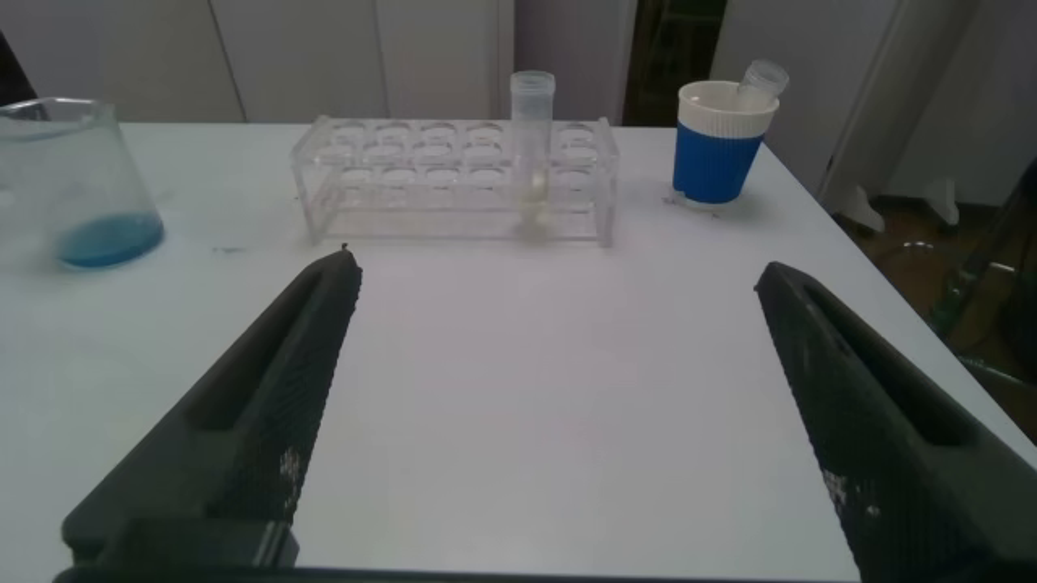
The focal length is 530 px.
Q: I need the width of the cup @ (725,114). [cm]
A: 6.1 centimetres
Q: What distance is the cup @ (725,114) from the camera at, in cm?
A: 39.6 centimetres
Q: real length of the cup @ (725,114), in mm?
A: 106 millimetres
